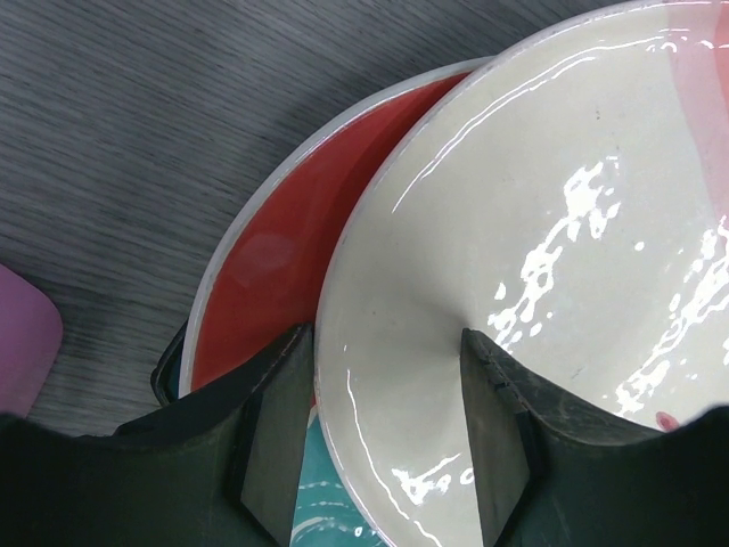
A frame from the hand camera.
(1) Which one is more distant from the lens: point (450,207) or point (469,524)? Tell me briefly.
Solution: That's point (469,524).
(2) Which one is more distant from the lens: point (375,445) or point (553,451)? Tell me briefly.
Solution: That's point (375,445).
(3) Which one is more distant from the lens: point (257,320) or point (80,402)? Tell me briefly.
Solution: That's point (80,402).
